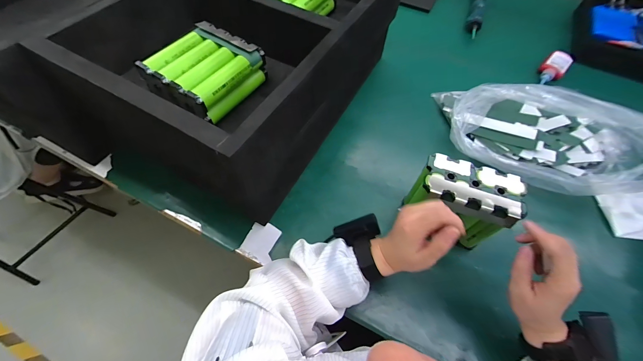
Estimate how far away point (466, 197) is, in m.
0.406
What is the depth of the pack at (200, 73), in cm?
45.2
